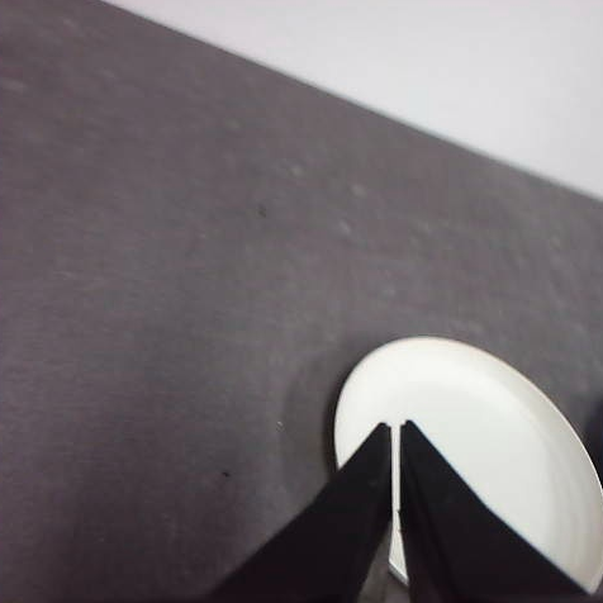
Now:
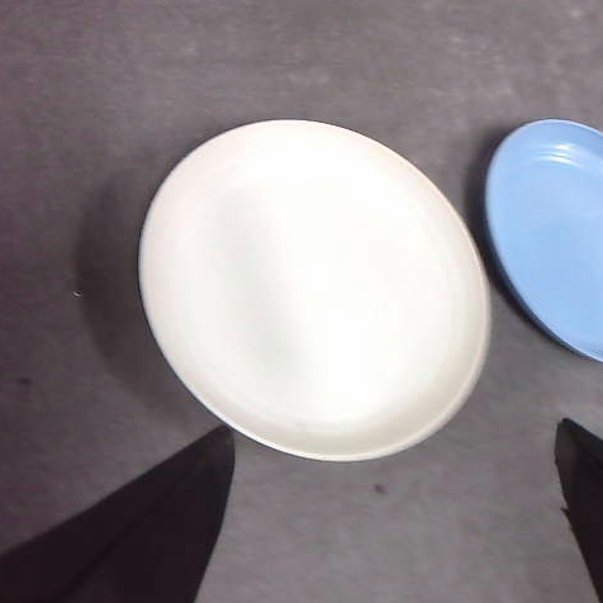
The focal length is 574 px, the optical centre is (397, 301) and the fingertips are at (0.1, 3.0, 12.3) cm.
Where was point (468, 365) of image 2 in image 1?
[590, 573]
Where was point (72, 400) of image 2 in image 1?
[254, 500]
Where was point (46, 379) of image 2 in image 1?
[240, 477]
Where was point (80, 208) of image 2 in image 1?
[297, 366]
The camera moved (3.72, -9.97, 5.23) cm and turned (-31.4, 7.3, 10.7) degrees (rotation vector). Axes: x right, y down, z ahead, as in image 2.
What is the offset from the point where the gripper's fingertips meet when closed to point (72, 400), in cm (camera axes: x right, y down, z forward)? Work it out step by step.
In image 1: (254, 500)
Lens distortion: small
Corrected for the turn = (254, 500) rotated by (31.4, -7.3, -10.7) degrees = (191, 209)
Shift in y = 209 - 400 = -191 px
Pixels from centre = 209 - 301 = -92 px
Depth = (focal length * move down - pixels from centre * move ahead) / shift = (574 * (-9.97) - (-92) * 5.23) / (-191) = (-5722.78 - (-481.16)) / (-191) = -5241.62 / (-191) = 27.4 cm
Right of the camera = (x - centre x) * depth / focal length = (72 - 397) * 27.4 / 574 = -15.5 cm
Down from the camera = (y - centre y) * depth / focal length = (400 - 301) * 27.4 / 574 = 4.7 cm
Offset = (right, down, depth) - fingertips = (-15.5, 4.7, 27.4) - (0.1, 3.0, 12.3) = (-15.6, 1.7, 15.1) cm
If I closed now, would that point be between the fingertips? no
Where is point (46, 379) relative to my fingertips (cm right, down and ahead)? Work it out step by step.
In image 1: (240, 477)
Lens distortion: small
Corrected for the turn = (240, 477) rotated by (31.4, -7.3, -10.7) degrees = (169, 190)
Shift in y = 190 - 379 = -189 px
Pixels from centre = 190 - 301 = -111 px
Depth = (focal length * move down - pixels from centre * move ahead) / shift = (574 * (-9.97) - (-111) * 5.23) / (-189) = (-5722.78 - (-580.53)) / (-189) = -5142.25 / (-189) = 27.2 cm
Right of the camera = (x - centre x) * depth / focal length = (46 - 397) * 27.2 / 574 = -16.6 cm
Down from the camera = (y - centre y) * depth / focal length = (379 - 301) * 27.2 / 574 = 3.7 cm
Offset = (right, down, depth) - fingertips = (-16.6, 3.7, 27.2) - (0.1, 3.0, 12.3) = (-16.7, 0.7, 14.9) cm
If I closed now, would that point be between the fingertips? no
